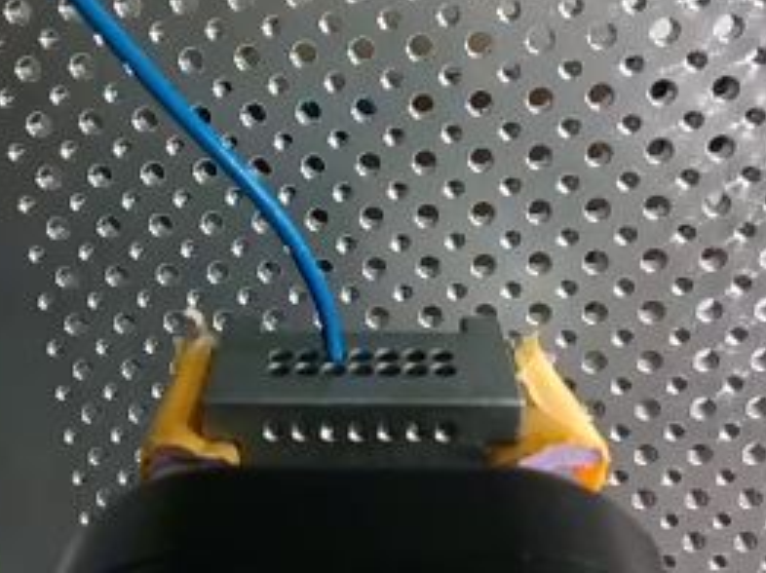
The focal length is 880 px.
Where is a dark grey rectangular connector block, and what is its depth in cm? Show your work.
Position in the image: (410, 404)
Edges: (206, 391), (518, 391)
Span in pixels = 518 - 206 = 312 px
Real span ~ 4.0 cm
Depth = focal length * real span / span in pixels = 880 * 4.0 / 312 = 11.3 cm
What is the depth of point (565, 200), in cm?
31.3
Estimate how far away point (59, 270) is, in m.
0.342
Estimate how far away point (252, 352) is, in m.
0.122
